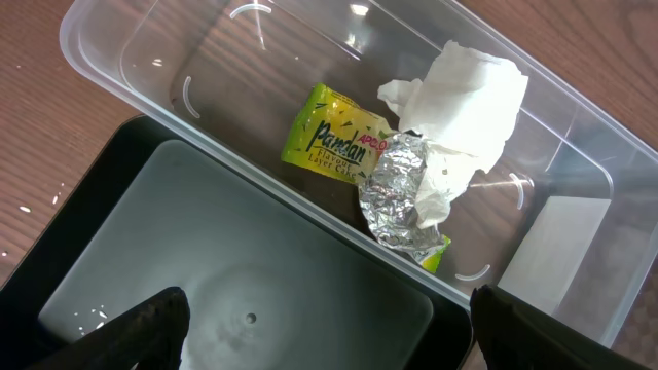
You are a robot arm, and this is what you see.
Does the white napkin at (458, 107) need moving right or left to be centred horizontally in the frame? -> left
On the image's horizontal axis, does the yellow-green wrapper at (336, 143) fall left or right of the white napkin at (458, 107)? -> left
